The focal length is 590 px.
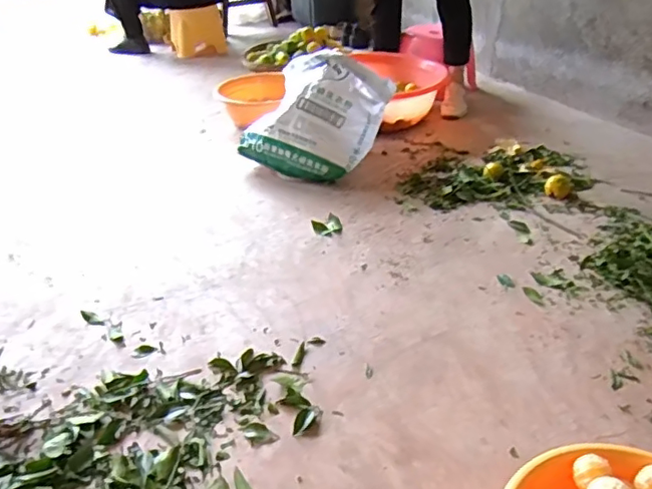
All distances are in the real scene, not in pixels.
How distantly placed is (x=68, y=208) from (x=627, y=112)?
1749 mm

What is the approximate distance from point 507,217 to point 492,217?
3.7 cm

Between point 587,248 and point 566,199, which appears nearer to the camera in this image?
point 587,248

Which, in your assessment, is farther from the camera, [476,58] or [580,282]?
[476,58]

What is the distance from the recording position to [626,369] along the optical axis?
104.8cm

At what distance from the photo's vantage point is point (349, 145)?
170.6 centimetres

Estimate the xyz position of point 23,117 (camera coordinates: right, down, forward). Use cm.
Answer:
(-113.5, -47.6, 219.7)

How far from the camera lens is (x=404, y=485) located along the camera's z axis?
87.0 centimetres

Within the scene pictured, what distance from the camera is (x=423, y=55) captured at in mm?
2206

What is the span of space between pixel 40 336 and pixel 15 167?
0.893m

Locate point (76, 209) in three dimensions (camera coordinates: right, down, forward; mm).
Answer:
(-683, -95, 1604)

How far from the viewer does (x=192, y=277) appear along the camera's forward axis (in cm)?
133.9

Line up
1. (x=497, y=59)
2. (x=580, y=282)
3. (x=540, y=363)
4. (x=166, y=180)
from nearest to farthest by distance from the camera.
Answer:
(x=540, y=363)
(x=580, y=282)
(x=166, y=180)
(x=497, y=59)

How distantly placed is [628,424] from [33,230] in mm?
1410

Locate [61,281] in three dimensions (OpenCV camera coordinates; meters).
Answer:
(-0.592, 0.082, 1.312)

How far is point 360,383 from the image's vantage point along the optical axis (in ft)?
3.438

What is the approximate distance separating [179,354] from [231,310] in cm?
15.6

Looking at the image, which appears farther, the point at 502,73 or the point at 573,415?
the point at 502,73

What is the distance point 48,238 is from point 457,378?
106.7 cm

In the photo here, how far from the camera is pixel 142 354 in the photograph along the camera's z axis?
3.691ft

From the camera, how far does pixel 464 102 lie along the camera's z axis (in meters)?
2.111

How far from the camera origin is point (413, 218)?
1524 mm

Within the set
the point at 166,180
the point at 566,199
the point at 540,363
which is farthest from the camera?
the point at 166,180
